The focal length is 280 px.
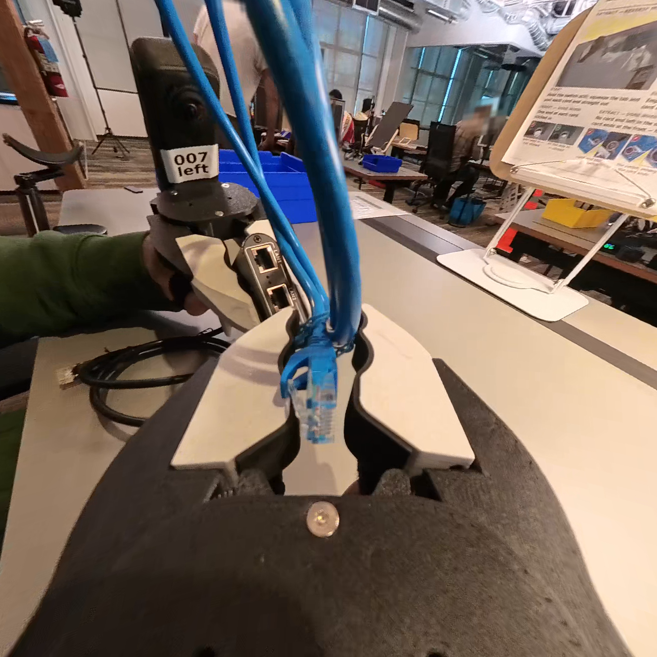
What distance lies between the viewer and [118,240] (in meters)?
0.26

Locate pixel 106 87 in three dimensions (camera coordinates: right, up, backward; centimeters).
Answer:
(-345.2, 375.6, -429.5)

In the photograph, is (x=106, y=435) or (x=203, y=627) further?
(x=106, y=435)

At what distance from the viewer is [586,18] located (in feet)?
1.35

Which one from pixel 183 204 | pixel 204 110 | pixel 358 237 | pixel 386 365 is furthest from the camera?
pixel 358 237

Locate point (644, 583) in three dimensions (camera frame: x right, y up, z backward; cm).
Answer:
(20.2, -16.3, -17.6)

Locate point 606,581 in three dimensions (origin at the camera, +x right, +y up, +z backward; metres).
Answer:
(0.177, -0.161, -0.175)

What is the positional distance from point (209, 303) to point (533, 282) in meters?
0.55

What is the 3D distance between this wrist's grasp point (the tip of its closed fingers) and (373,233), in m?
0.52

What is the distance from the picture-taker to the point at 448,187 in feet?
13.20

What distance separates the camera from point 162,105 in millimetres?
163

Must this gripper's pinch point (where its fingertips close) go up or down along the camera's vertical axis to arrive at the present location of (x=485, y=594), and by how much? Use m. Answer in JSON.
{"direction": "down", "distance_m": 0.049}

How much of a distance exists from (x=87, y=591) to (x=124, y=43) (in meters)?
6.62

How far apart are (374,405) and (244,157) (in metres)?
0.12

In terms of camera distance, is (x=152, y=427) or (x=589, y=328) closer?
(x=152, y=427)

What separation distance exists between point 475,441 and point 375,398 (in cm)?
2.6

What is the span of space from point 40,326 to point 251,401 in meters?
0.32

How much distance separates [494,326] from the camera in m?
0.38

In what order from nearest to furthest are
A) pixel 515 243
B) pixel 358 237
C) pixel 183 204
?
1. pixel 183 204
2. pixel 358 237
3. pixel 515 243

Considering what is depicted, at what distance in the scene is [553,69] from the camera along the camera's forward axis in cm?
44.7

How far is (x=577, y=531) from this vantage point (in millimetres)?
195

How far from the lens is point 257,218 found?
0.698 ft

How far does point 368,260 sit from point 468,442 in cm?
45.9

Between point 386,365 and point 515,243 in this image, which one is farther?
point 515,243

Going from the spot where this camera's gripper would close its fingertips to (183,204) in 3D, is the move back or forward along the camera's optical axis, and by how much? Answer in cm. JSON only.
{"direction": "forward", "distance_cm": 5.7}

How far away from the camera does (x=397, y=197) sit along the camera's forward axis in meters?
4.58

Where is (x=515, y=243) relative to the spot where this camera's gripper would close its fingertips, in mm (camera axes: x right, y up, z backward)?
(1084, 483, -1456)
